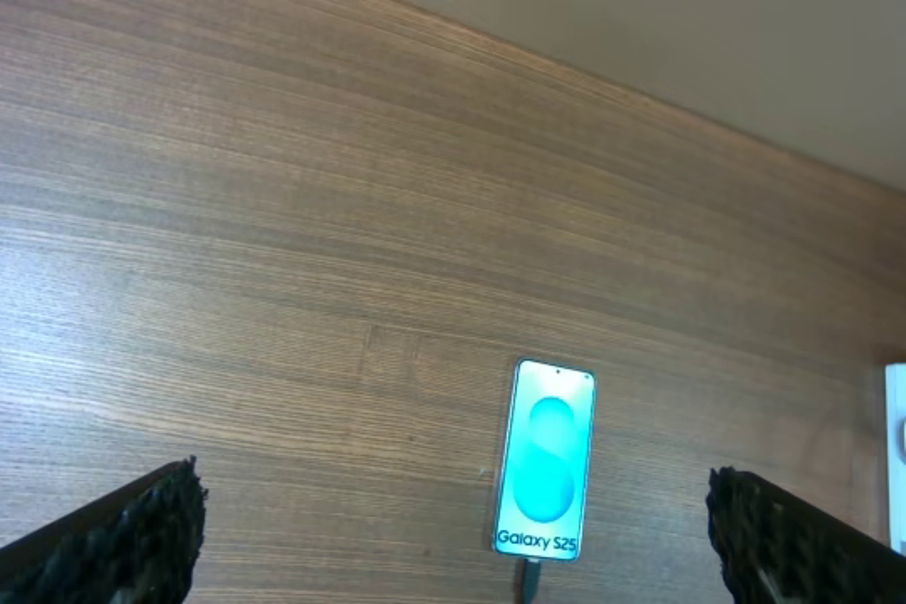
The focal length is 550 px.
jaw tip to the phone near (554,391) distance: 34.7 centimetres
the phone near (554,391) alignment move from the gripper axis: right 6.9 centimetres and down 18.1 centimetres
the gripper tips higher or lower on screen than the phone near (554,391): lower
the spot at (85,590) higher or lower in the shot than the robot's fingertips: lower
